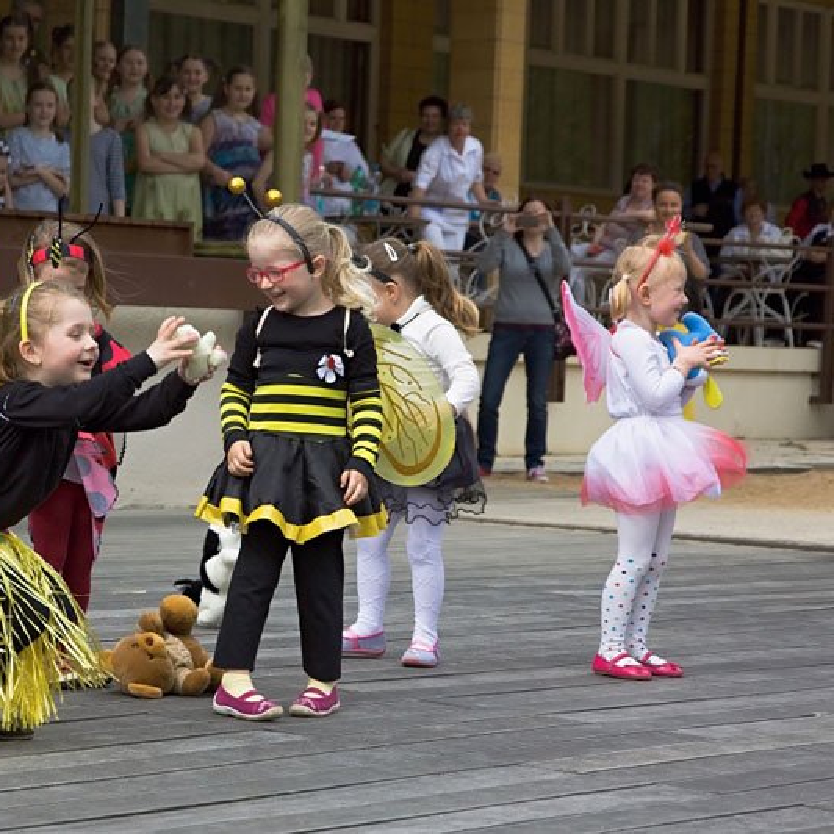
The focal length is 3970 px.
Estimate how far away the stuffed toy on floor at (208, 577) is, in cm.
1448.0
